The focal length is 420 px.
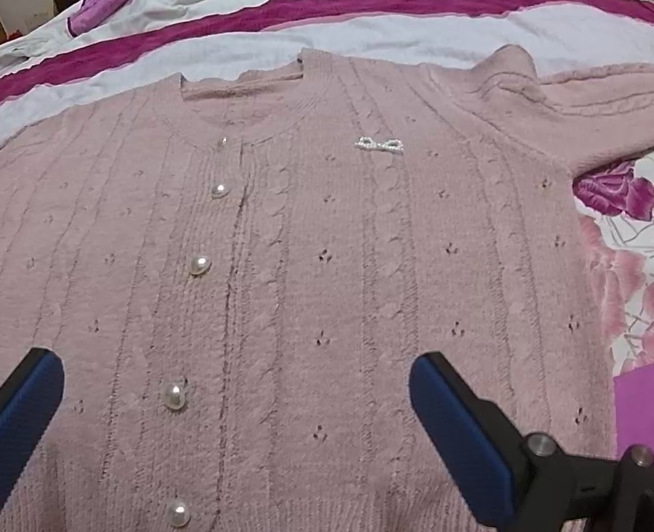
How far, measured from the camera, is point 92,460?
0.171m

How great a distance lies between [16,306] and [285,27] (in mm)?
453

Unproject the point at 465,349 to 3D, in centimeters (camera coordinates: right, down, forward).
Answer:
(7.0, 4.2, 19.8)

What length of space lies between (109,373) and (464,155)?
268mm

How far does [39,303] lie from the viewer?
22.1cm

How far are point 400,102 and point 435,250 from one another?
0.168 m

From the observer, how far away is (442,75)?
363mm

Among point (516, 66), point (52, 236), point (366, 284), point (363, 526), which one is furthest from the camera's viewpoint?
point (516, 66)

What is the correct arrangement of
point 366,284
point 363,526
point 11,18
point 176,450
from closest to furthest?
point 363,526, point 176,450, point 366,284, point 11,18

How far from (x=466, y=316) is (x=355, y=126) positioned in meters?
0.182

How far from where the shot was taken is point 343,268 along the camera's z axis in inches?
8.98

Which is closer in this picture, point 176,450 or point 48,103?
point 176,450

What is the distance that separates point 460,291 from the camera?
0.216 m

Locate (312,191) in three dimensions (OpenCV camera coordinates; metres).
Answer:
(-0.009, -0.048, 0.269)

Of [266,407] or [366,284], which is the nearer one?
[266,407]

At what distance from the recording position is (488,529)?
0.469ft

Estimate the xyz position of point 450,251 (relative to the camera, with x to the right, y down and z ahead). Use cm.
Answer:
(7.1, -0.7, 23.1)

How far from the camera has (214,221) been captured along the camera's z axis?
0.252 meters

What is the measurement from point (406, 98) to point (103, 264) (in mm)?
278

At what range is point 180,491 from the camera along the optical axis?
6.52 inches

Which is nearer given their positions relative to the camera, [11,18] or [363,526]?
[363,526]

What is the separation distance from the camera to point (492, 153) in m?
0.281

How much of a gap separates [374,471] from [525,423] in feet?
0.240
